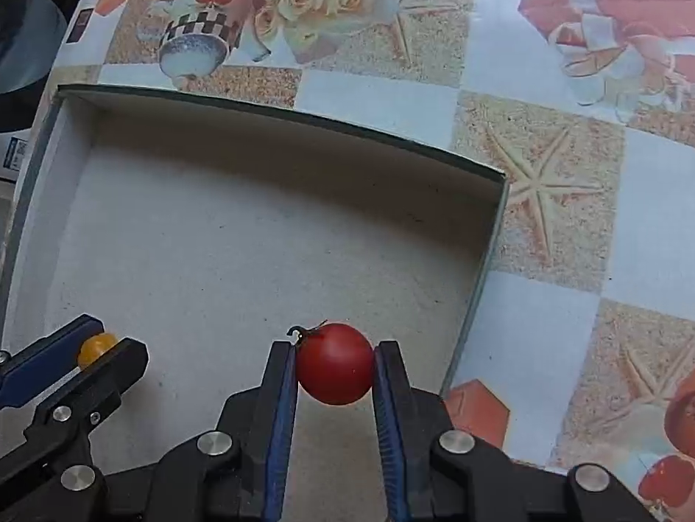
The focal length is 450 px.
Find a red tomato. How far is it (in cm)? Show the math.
Pixel: (333, 360)
Endpoints: (329, 323), (339, 404)
Size in pixels = sqrt((339 - 329)^2 + (404 - 323)^2) = 82 px
Real size ≈ 2.2 cm
Distance from the camera = focal length * real size / size in pixels = 450 * 2.2 / 82 = 12.1 cm
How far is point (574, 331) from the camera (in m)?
0.140
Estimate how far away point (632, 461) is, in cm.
12.6
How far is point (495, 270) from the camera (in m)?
0.151
